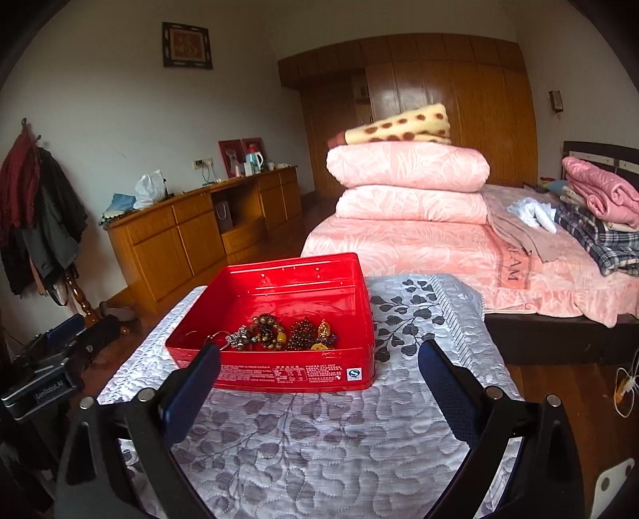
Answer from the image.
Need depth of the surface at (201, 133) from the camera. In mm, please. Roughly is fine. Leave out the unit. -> 2023
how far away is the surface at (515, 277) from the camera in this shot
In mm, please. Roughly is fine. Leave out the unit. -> 601
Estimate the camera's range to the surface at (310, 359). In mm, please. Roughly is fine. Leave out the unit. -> 228
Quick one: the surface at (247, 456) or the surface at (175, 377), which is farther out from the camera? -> surface at (247, 456)
